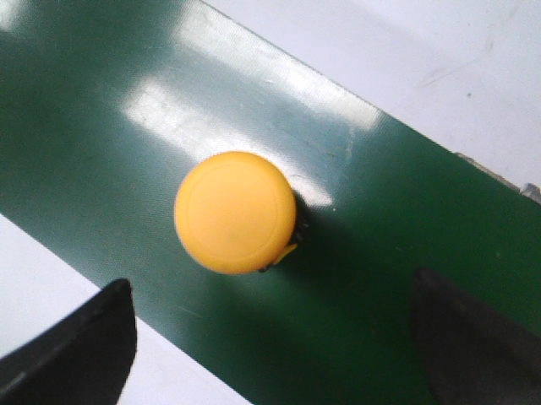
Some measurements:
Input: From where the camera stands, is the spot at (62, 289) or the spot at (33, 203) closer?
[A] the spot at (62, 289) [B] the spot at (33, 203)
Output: B
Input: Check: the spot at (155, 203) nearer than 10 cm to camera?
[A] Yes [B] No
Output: B
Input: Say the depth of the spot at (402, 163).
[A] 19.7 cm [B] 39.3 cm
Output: A
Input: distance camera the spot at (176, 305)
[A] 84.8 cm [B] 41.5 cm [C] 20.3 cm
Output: C
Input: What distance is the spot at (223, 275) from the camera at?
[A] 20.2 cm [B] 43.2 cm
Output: A
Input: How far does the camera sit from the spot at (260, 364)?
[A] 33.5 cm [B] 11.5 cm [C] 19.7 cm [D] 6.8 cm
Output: C
